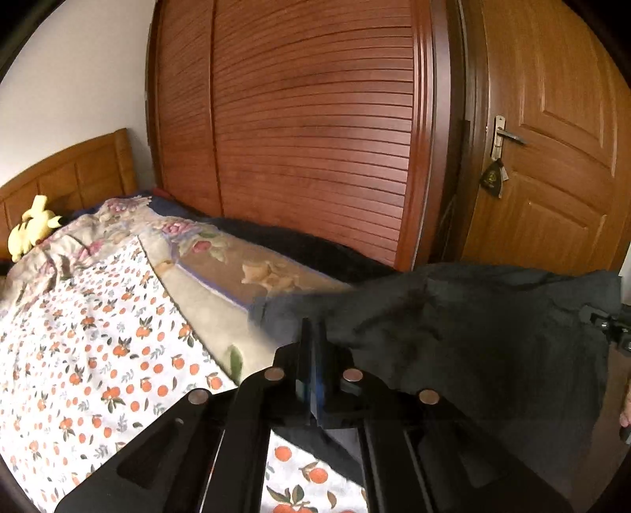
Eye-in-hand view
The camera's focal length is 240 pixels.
**Question:** Tell me how far it is between point (x=200, y=224) and point (x=129, y=159). Measure in m.
**Answer:** 1.226 metres

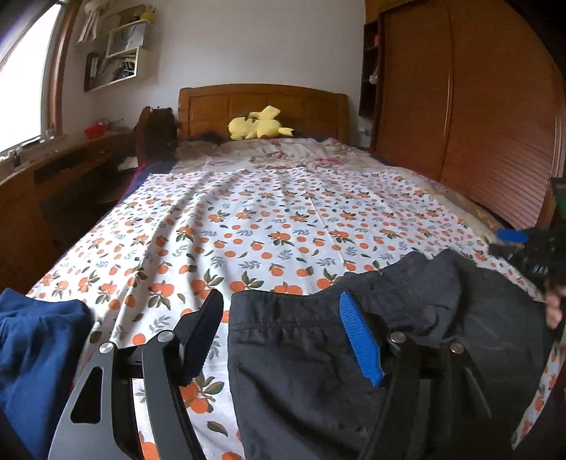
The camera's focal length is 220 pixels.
**Question:** Tell me how far it is between point (x=107, y=259) and point (x=181, y=87). Measure in m.
**Answer:** 1.743 metres

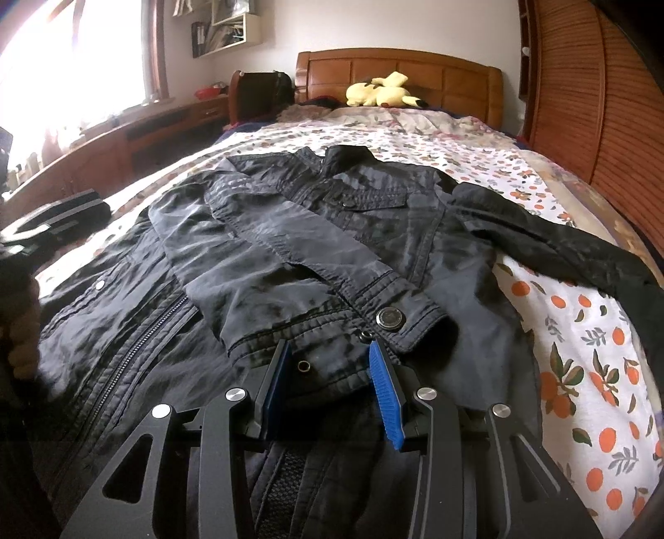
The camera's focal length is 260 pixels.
**Question:** Tell me how far it is between point (x=226, y=218) and point (x=364, y=175). Measure in m.
**Answer:** 0.242 metres

